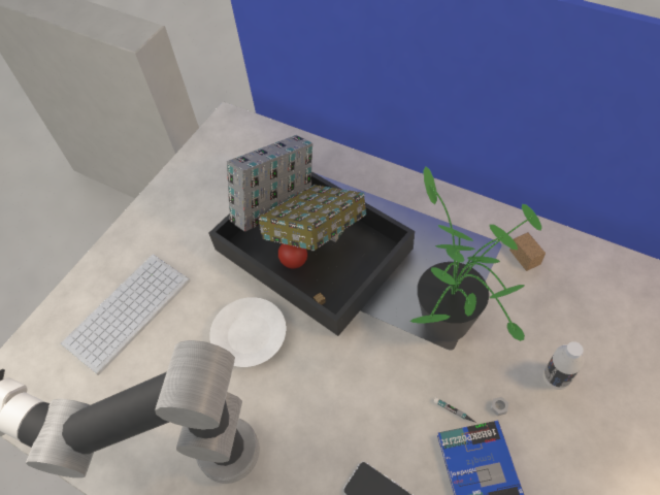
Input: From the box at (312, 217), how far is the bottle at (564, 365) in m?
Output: About 0.60 m
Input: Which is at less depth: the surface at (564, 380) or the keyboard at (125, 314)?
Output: The surface at (564, 380)
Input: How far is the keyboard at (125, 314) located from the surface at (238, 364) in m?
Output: About 0.32 m
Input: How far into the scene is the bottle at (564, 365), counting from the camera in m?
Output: About 1.20 m
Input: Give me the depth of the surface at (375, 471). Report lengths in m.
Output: About 1.20 m
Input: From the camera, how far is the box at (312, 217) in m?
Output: About 1.34 m
